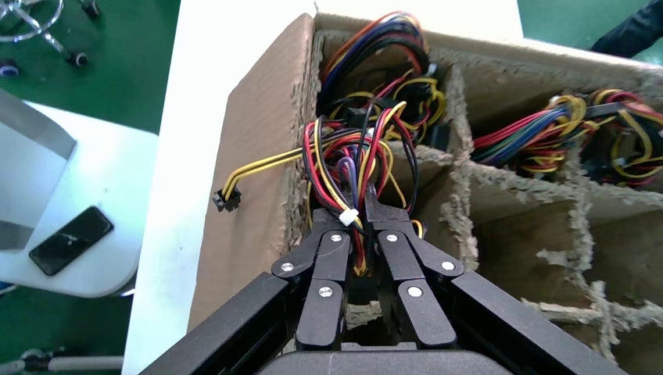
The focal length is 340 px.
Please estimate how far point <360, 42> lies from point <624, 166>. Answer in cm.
~21 cm
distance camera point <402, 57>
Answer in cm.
~22 cm
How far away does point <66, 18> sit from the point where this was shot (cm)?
~128 cm
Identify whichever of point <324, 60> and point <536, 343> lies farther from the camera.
Point <324, 60>
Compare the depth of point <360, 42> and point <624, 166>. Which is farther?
Point <624, 166>
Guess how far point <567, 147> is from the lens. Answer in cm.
~23 cm
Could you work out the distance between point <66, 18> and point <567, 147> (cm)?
~169 cm
